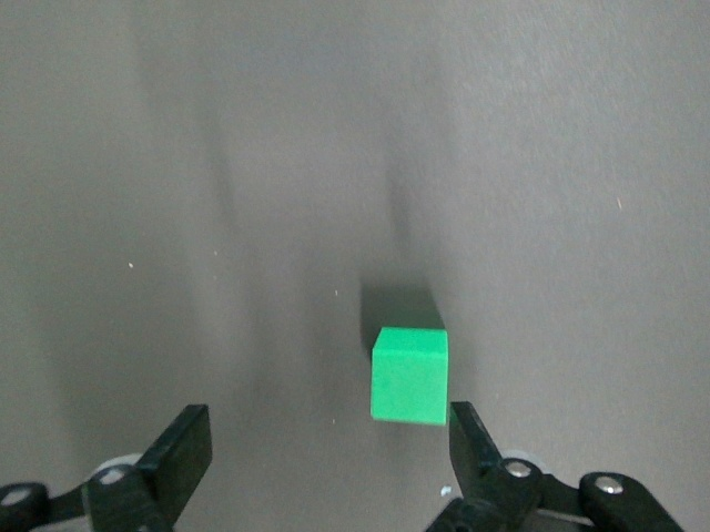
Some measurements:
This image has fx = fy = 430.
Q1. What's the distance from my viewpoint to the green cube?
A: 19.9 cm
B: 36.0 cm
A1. A

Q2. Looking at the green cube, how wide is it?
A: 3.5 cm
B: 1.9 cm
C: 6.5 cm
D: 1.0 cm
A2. A

